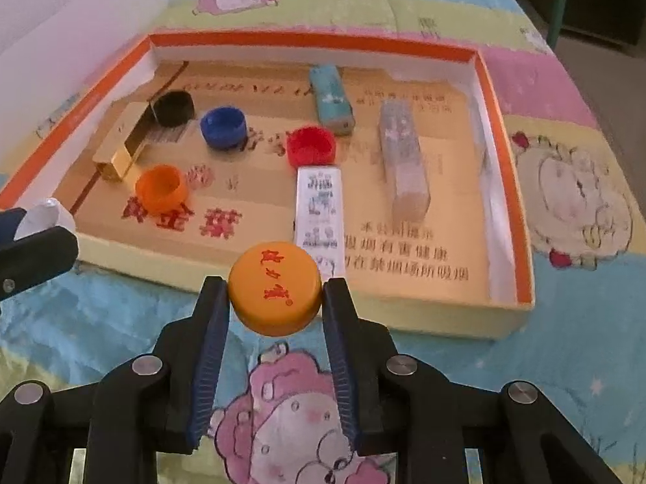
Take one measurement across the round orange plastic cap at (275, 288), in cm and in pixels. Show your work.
Real span ≈ 3.0 cm
Edge pixels: (275, 241), (275, 337)
Apparent span = 337 - 241 = 96 px
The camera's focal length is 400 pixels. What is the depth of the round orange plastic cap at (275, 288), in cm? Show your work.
Depth = focal length · real span / apparent span = 400 · 3.0 / 96 = 12.5 cm
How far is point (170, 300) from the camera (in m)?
0.189
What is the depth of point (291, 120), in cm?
27.7
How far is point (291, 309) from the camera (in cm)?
11.3
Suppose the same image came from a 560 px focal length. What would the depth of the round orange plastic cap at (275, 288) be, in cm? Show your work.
Depth = focal length · real span / apparent span = 560 · 3.0 / 96 = 17.5 cm
